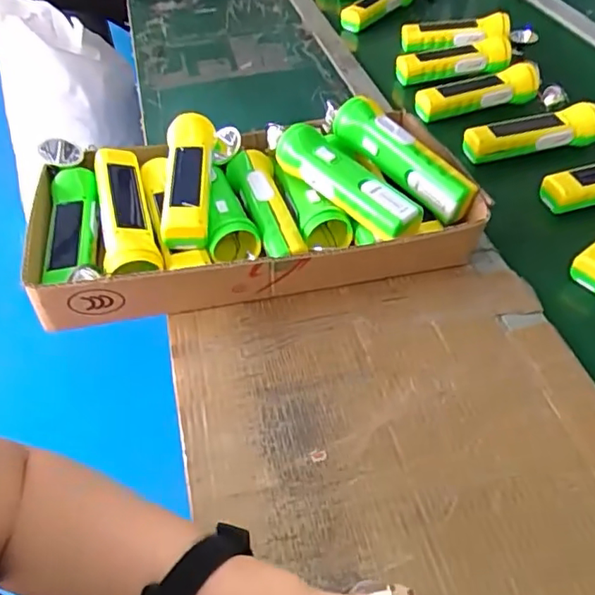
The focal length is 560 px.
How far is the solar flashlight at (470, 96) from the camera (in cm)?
77.3
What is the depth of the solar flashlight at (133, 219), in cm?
54.2
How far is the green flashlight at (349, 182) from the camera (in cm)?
54.5
